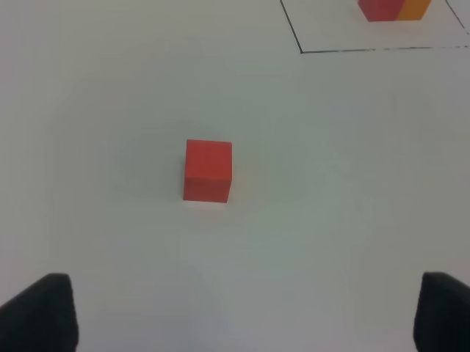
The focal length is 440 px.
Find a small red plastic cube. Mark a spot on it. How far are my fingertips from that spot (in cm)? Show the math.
Where the fingertips would meet: at (251, 287), depth ~ 12.4 cm
Small red plastic cube: at (208, 170), depth ~ 37.2 cm
Ahead = object depth - fingertip depth = 37.2 - 12.4 = 24.8 cm
Right of the fingertips ~ -2.9 cm
Down from the fingertips ~ -3.7 cm
Total distance = sqrt(ahead**2 + right**2 + down**2) = sqrt(24.8**2 + (-2.9)**2 + (-3.7)**2) = 25.2 cm
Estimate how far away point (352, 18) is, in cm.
58.9
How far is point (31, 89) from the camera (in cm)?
44.7
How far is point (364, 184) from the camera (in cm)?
43.8
